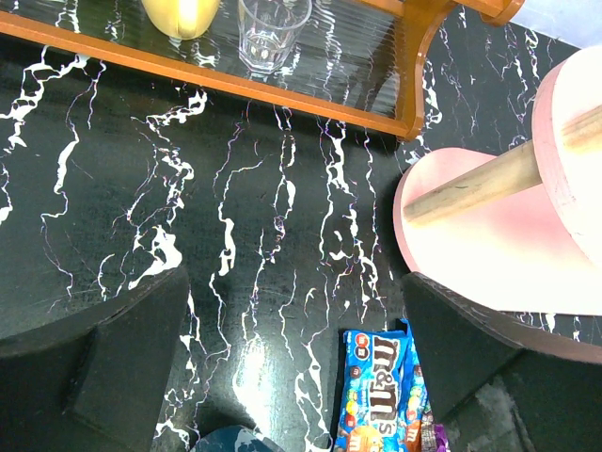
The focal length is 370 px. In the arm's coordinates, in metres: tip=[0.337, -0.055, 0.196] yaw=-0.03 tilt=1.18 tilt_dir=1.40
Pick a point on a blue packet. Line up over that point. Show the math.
Blue packet: pixel (374, 353)
Going straight down, the gripper lands at: (229, 309)
Offset right in the image ≈ 0.128 m
Offset up in the image ≈ -0.036 m
Image right, in the arm's axes = (cos(yaw), sin(yaw)) = (cos(-0.03), sin(-0.03)) = (1.000, -0.030)
Image up, in the arm's axes = (-sin(yaw), cos(yaw)) = (0.030, 1.000)
Move = offset right · image right + offset up · image up = 0.128 · (1.000, -0.030) + (-0.036) · (0.030, 1.000) = (0.127, -0.040) m
New position = tip + move = (0.337, -0.055) + (0.127, -0.040) = (0.464, -0.095) m
Distance to move = √(0.127² + (-0.040)²) = 0.133 m
Lined up to begin with (within 0.02 m)? 0.133 ≥ 0.02, so no
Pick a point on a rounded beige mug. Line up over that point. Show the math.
Rounded beige mug: pixel (182, 19)
Going straight down, the gripper lands at: (229, 309)
Offset right in the image ≈ -0.065 m
Offset up in the image ≈ 0.236 m
Image right, in the arm's axes = (cos(yaw), sin(yaw)) = (cos(-0.03), sin(-0.03)) = (1.000, -0.030)
Image up, in the arm's axes = (-sin(yaw), cos(yaw)) = (0.030, 1.000)
Move = offset right · image right + offset up · image up = -0.065 · (1.000, -0.030) + 0.236 · (0.030, 1.000) = (-0.058, 0.238) m
New position = tip + move = (0.337, -0.055) + (-0.058, 0.238) = (0.279, 0.183) m
Distance to move = √((-0.058)² + 0.238²) = 0.245 m
Lined up to begin with (within 0.02 m)? 0.245 ≥ 0.02, so no
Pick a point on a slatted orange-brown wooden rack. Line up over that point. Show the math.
Slatted orange-brown wooden rack: pixel (352, 70)
Going straight down, the gripper lands at: (229, 309)
Offset right in the image ≈ 0.122 m
Offset up in the image ≈ 0.277 m
Image right, in the arm's axes = (cos(yaw), sin(yaw)) = (cos(-0.03), sin(-0.03)) = (1.000, -0.030)
Image up, in the arm's axes = (-sin(yaw), cos(yaw)) = (0.030, 1.000)
Move = offset right · image right + offset up · image up = 0.122 · (1.000, -0.030) + 0.277 · (0.030, 1.000) = (0.130, 0.273) m
New position = tip + move = (0.337, -0.055) + (0.130, 0.273) = (0.467, 0.218) m
Distance to move = √(0.130² + 0.273²) = 0.302 m
Lined up to begin with (within 0.02 m)? 0.302 ≥ 0.02, so no
